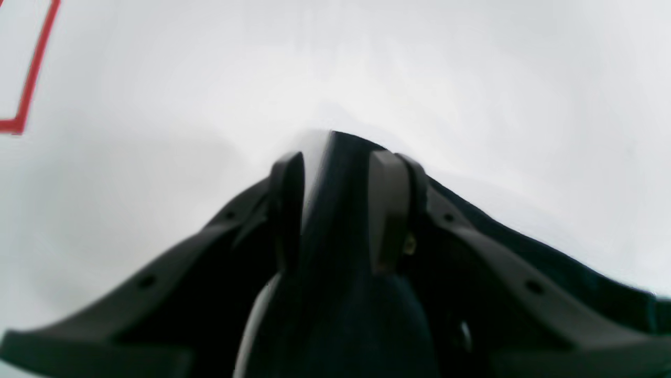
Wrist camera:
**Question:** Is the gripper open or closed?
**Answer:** It looks open.

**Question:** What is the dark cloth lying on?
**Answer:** The dark cloth is lying on a white surface.

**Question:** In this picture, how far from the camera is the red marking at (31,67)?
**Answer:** About 7.9 inches

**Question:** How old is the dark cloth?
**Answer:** I can't tell the dark cloth's age from the photo.

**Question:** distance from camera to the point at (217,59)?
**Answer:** About 8.1 inches

